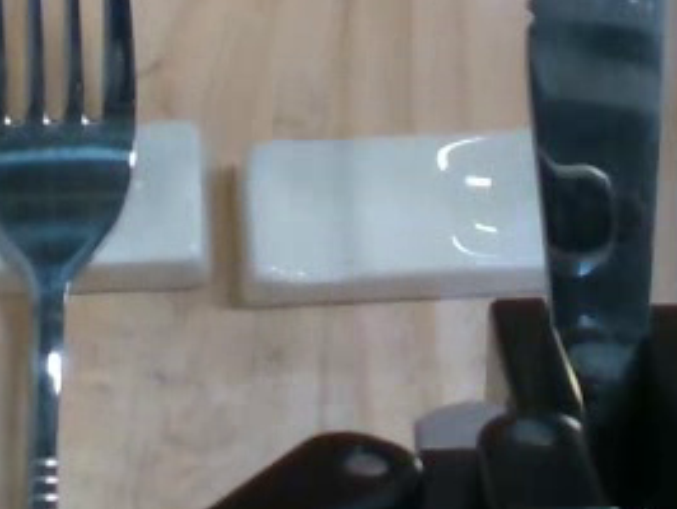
Q1. By how much does the camera's distance to the point at 276,383 exceed its distance to the knife near 599,16?
A: 16.0cm B: 10.8cm
A1. A

Q2. The point at 146,54: less than 60cm from camera?
A: Yes B: No
A2. A

Q3. Please compute the straight-line distance between the point at 276,383 and the knife near 599,16.
A: 10.8cm B: 27.8cm C: 17.4cm
A3. C

